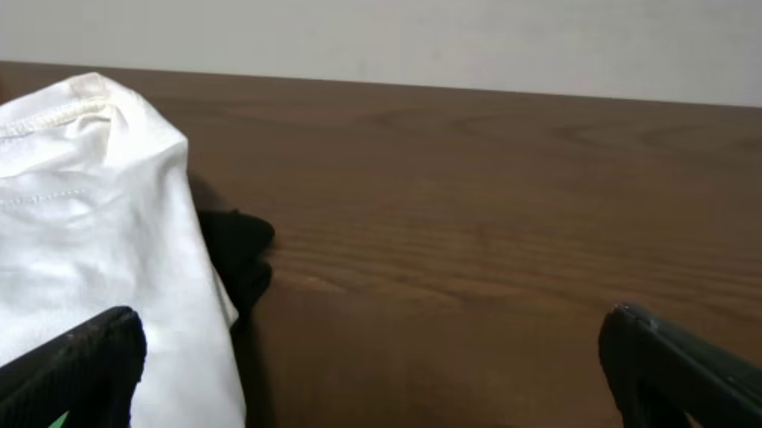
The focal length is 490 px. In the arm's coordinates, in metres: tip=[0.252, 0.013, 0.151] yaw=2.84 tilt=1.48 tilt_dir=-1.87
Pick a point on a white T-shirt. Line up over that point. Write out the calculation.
White T-shirt: at (45, 233)
Spot straight below the gripper: below the picture
Error right in the picture ≈ -0.148 m
Error up in the picture ≈ 0.110 m
Picture right, in the arm's axes = (cos(yaw), sin(yaw)) = (cos(2.84), sin(2.84)) = (-0.955, 0.297)
Picture up, in the arm's axes = (-sin(yaw), cos(yaw)) = (-0.297, -0.955)
Move = error right × picture right + error up × picture up = -0.148 × (-0.955, 0.297) + 0.110 × (-0.297, -0.955) = (0.109, -0.149) m
Target = tip + move = (0.252, 0.013) + (0.109, -0.149) = (0.361, -0.136) m
Distance to move = √(0.109² + (-0.149)²) = 0.185 m
Lined up before moving (within 0.02 m)? 0.185 ≥ 0.02, so no
